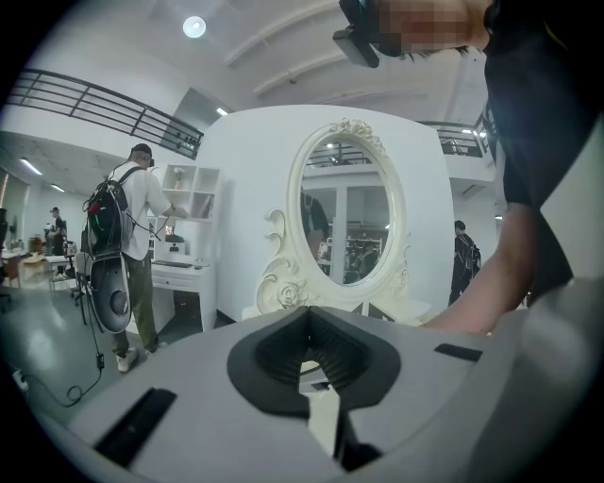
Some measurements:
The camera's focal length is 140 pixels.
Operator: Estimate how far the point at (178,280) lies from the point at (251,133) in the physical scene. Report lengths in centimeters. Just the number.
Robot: 210
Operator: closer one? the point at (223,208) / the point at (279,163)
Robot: point at (279,163)
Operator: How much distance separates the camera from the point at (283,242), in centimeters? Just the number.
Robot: 39
